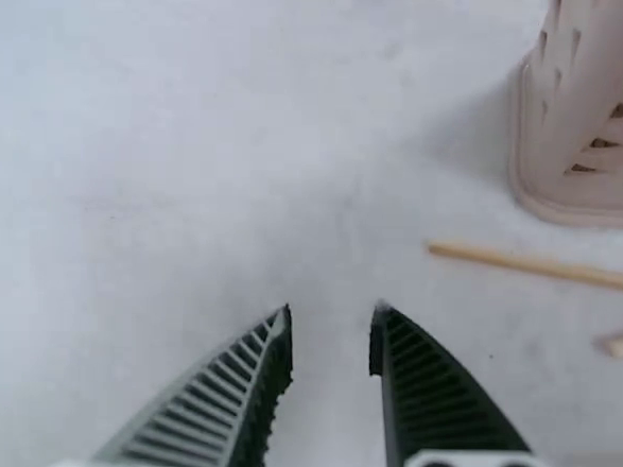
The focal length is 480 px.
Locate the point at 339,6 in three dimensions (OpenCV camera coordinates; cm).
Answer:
(1.2, -9.6, 20.4)

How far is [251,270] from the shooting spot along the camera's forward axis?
0.607 feet

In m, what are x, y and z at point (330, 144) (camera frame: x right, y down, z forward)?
(0.008, -0.035, 0.192)

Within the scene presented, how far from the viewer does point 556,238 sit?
173 mm

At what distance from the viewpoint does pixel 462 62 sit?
0.627 ft

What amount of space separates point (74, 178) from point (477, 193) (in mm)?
161

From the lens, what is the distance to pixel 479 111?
0.610 feet

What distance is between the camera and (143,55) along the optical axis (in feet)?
0.691

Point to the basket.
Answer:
[605, 114]

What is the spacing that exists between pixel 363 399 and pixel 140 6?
19.2 centimetres

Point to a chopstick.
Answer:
(540, 264)

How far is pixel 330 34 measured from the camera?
20.1 centimetres

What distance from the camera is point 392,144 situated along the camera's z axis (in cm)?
18.9

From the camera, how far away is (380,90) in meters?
0.194

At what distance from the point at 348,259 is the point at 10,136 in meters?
0.158

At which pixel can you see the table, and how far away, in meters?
(191, 133), 0.199 meters

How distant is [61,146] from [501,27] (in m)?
0.188
